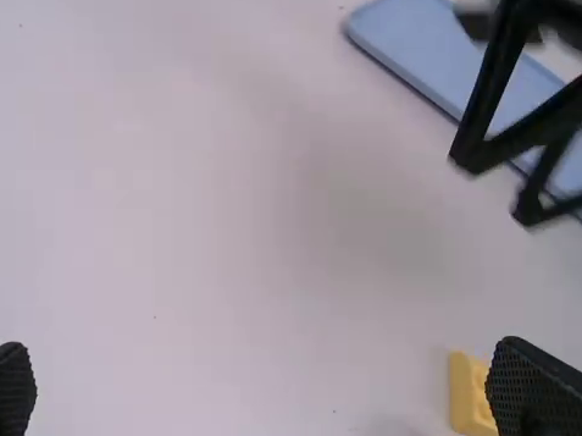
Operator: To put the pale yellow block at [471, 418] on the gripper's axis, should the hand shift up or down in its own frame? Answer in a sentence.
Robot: For pointing at the pale yellow block at [471, 418], the required vertical shift in the end effector's frame is down.
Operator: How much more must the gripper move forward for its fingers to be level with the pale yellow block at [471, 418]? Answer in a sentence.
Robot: In the pointing direction, the distance still to close between the jaws and the pale yellow block at [471, 418] is 0.108 m.
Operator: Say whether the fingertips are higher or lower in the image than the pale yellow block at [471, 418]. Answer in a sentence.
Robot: In the image, the fingertips appear higher than the pale yellow block at [471, 418].
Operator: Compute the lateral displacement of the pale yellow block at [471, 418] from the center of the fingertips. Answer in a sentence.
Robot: I need to move sideways to line up with the pale yellow block at [471, 418], and the move is 0.115 m to the right.
